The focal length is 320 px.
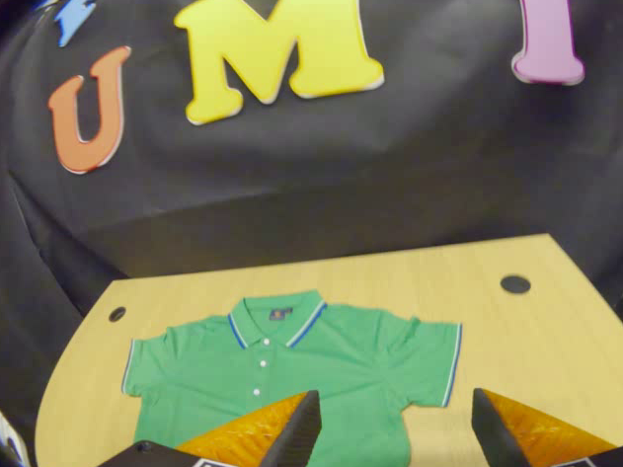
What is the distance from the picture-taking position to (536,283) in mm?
424

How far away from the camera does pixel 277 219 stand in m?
0.603

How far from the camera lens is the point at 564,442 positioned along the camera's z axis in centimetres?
5.6

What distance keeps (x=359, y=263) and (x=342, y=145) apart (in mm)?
255

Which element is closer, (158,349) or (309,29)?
(309,29)

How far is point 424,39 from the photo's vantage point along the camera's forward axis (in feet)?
1.263

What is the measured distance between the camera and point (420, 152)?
0.488m

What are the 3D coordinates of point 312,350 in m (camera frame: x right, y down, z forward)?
(-0.005, 0.186, 0.426)

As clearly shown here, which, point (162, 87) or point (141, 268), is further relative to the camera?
point (141, 268)

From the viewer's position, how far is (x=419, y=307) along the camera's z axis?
0.457 meters

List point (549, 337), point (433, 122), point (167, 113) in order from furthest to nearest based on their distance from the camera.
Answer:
point (167, 113) → point (433, 122) → point (549, 337)

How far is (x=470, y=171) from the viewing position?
0.492m

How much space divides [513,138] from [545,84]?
13.3 cm

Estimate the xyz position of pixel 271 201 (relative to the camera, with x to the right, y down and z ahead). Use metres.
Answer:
(-0.076, -0.066, 0.581)

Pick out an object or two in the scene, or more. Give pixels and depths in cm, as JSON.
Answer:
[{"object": "green polo shirt", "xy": [309, 367], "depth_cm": 39.6}, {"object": "wooden table", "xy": [546, 357], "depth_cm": 29.6}]

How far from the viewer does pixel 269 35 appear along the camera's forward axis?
0.424 metres

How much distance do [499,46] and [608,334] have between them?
0.536 meters

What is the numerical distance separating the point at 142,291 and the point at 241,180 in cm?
41.0
